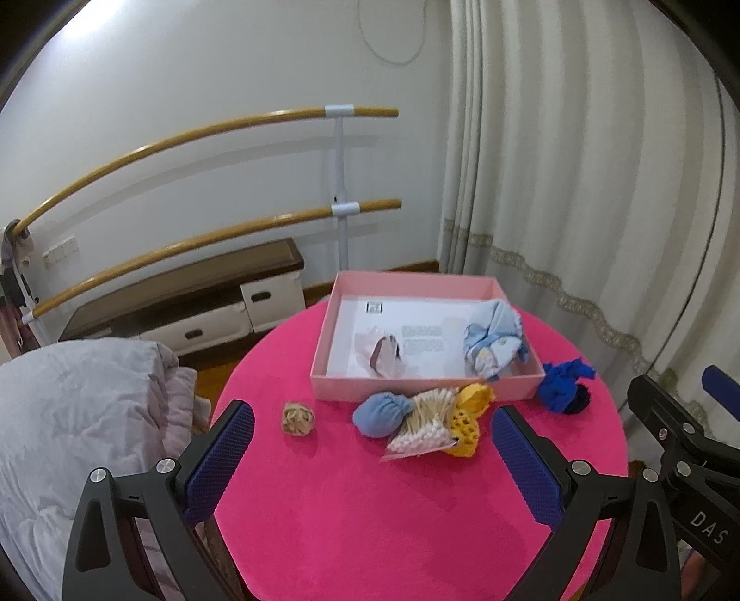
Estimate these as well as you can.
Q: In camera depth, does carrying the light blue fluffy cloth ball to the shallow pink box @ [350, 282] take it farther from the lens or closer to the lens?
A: farther
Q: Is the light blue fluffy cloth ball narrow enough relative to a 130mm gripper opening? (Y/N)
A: Y
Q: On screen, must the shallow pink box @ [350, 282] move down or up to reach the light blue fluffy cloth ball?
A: down
